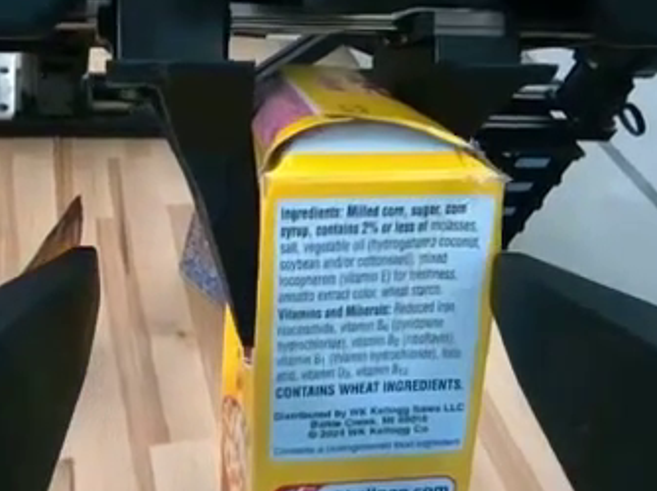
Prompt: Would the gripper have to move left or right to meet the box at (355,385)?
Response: right

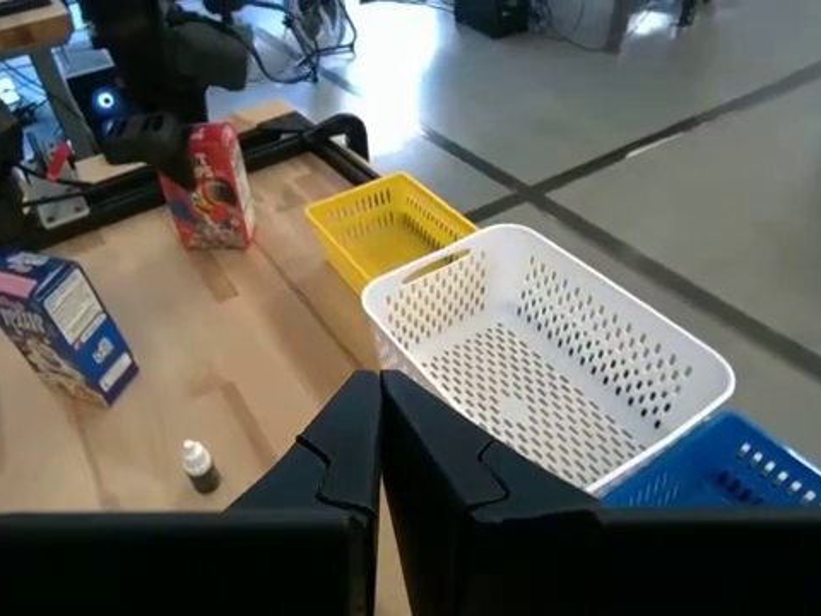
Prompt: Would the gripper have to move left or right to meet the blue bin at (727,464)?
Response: right

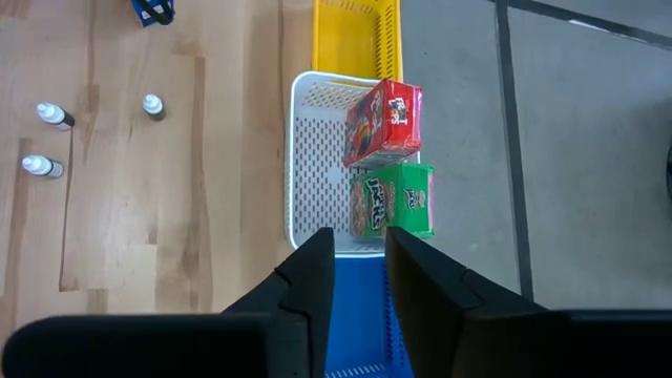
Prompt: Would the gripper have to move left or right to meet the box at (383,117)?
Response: right

